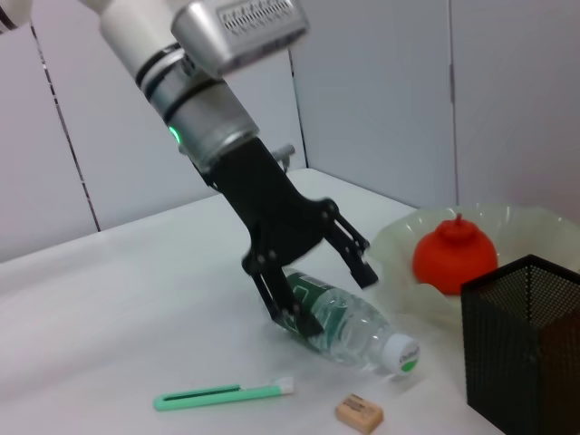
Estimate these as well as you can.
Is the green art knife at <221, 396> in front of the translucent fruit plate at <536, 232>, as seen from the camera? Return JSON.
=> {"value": true}
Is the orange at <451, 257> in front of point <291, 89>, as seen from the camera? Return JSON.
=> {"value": true}
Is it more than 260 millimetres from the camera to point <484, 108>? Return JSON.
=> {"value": true}
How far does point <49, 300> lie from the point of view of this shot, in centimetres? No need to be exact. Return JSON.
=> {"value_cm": 71}
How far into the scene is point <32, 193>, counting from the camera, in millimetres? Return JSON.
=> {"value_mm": 867}
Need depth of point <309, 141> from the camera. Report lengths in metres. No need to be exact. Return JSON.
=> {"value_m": 1.04}
